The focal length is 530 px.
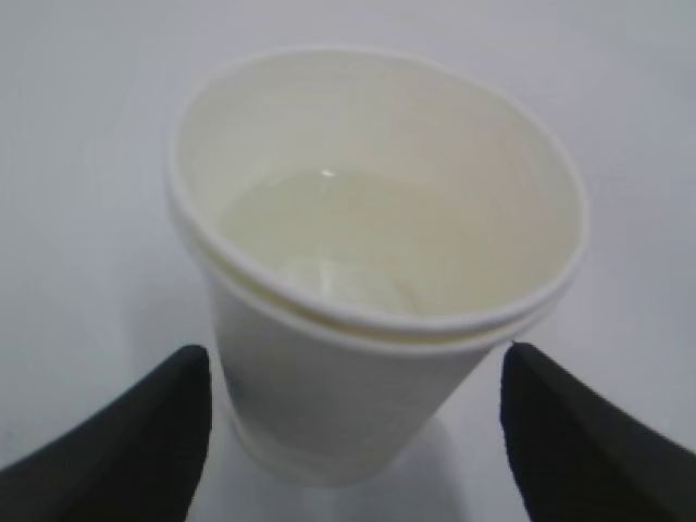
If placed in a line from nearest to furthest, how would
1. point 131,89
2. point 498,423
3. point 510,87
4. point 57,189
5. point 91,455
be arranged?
point 91,455, point 498,423, point 57,189, point 131,89, point 510,87

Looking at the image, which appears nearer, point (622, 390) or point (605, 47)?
point (622, 390)

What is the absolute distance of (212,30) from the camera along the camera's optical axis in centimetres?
27.7

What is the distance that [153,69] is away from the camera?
241 mm

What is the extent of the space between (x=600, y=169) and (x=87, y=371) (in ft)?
0.70

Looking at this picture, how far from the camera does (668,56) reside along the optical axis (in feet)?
1.12

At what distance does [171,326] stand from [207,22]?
19.6 cm

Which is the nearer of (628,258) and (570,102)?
(628,258)

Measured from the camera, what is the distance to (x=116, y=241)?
0.17 m

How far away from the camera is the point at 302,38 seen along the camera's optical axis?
11.23 inches

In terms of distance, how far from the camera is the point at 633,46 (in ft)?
1.13

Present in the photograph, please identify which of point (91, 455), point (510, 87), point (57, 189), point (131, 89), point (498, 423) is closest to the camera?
point (91, 455)

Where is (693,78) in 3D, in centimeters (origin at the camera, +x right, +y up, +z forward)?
(20.5, 9.8, 32.1)

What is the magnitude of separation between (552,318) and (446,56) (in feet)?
0.58

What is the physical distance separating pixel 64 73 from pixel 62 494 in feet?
0.69

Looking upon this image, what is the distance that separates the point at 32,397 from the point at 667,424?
16.4 centimetres

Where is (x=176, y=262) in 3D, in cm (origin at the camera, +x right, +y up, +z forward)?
(-5.2, -0.6, 16.3)

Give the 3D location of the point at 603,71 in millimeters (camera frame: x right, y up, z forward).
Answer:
(146, 99, 310)

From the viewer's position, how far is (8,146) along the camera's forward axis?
0.622ft

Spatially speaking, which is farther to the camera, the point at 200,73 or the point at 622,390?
the point at 200,73

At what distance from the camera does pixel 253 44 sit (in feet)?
0.89

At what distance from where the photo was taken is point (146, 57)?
248mm

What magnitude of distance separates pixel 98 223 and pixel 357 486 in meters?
0.11
